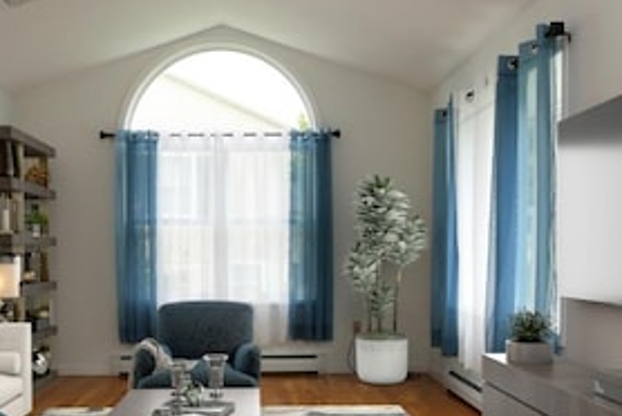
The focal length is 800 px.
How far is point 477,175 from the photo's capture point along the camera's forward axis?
634cm

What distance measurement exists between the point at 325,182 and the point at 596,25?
3830 mm

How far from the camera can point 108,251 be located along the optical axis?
301 inches

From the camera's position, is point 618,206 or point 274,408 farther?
point 274,408

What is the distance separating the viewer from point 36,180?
7205mm

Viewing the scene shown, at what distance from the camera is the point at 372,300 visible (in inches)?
291

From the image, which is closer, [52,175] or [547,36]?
[547,36]

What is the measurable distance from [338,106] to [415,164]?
934 millimetres

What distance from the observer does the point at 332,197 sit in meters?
7.76

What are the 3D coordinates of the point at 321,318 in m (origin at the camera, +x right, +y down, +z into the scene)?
(0.09, 1.07, 7.60)

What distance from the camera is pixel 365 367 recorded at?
708cm

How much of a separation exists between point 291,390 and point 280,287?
4.13ft

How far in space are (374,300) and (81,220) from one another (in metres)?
2.91

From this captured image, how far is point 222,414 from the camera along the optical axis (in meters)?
3.43

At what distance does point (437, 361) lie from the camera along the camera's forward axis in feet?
24.3

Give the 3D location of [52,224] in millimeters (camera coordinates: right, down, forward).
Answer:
(-2493, 169, 7604)

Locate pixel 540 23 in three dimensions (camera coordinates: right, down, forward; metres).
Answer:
(1.35, -1.08, 4.92)

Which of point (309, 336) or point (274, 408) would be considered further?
point (309, 336)

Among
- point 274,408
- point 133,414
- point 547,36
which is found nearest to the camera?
point 133,414

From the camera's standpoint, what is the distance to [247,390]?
4.27 meters

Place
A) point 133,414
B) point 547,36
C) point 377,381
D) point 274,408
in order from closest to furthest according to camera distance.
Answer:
point 133,414 → point 547,36 → point 274,408 → point 377,381

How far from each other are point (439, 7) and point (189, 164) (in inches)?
122

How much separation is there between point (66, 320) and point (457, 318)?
12.1 feet
